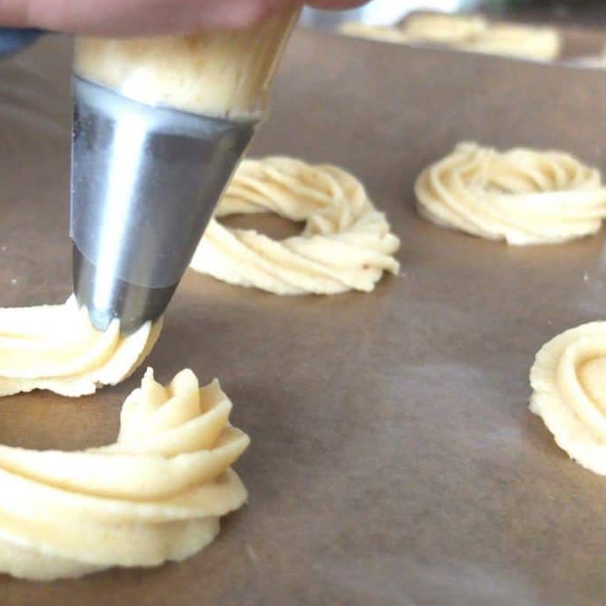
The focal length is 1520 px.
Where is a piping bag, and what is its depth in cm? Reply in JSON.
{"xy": [157, 156], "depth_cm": 23.2}
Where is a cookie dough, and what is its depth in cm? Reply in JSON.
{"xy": [12, 482], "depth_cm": 24.2}
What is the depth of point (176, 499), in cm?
24.8
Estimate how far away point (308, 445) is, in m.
0.280
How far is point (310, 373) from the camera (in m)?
0.307
